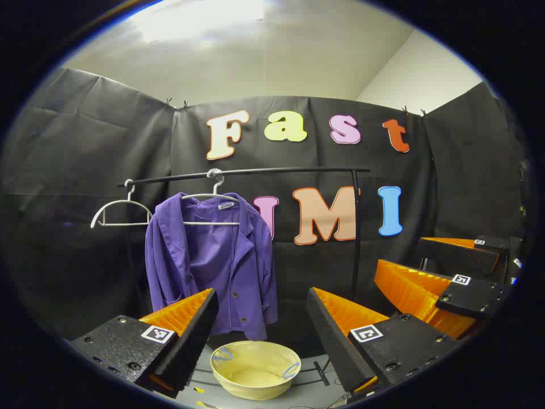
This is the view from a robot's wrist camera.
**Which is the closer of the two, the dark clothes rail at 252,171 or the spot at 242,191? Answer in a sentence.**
When the dark clothes rail at 252,171 and the spot at 242,191 are compared by distance to the camera, the closer is the dark clothes rail at 252,171.

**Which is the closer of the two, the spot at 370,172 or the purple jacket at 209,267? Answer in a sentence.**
When the spot at 370,172 and the purple jacket at 209,267 are compared by distance to the camera, the closer is the purple jacket at 209,267.

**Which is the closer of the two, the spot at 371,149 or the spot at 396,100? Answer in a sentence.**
When the spot at 371,149 and the spot at 396,100 are compared by distance to the camera, the closer is the spot at 371,149.

